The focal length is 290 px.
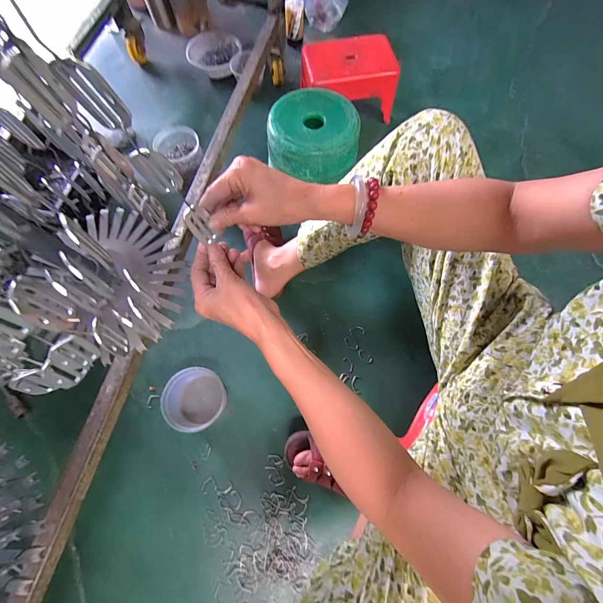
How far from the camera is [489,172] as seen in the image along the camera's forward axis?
2.978 feet

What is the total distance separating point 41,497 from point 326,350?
483mm

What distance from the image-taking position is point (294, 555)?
20.88 inches

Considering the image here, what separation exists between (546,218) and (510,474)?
230 mm

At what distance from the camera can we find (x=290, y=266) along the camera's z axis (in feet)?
1.976

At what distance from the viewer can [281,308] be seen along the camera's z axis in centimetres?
67.0

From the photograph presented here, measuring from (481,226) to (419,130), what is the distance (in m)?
0.195

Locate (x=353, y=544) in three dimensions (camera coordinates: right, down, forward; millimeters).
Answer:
(67, 315, 380)

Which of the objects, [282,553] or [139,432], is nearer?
[282,553]

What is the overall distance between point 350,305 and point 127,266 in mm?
467

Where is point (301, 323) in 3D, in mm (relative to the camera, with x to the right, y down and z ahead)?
(1, 50, 665)

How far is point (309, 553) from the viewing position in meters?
0.529

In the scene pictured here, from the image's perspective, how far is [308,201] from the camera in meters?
0.286

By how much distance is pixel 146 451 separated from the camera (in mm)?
596

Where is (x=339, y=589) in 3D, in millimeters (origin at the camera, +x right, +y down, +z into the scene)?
(38, 286, 292)

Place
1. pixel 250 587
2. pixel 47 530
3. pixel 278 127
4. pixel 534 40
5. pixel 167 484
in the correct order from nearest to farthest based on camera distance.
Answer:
pixel 47 530 < pixel 250 587 < pixel 167 484 < pixel 278 127 < pixel 534 40

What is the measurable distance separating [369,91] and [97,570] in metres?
1.205

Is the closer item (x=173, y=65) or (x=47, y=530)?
(x=47, y=530)

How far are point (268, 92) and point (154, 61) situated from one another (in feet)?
1.290

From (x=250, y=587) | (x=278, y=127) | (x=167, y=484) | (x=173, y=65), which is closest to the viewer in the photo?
(x=250, y=587)

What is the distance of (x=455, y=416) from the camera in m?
0.373

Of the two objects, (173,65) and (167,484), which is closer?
(167,484)

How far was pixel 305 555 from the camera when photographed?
0.529 m
